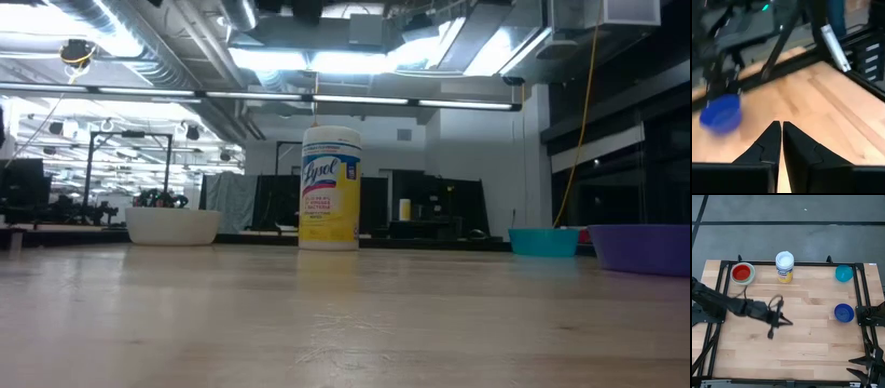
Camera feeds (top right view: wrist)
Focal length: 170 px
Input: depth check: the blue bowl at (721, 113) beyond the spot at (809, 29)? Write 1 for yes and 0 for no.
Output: 0
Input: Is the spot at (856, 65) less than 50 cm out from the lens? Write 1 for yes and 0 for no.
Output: 0
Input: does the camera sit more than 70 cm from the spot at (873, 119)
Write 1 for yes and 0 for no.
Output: 0
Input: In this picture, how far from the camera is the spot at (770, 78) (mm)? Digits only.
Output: 590
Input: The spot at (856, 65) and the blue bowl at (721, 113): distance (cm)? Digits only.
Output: 50.1
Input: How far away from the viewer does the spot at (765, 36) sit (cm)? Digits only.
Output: 82.7
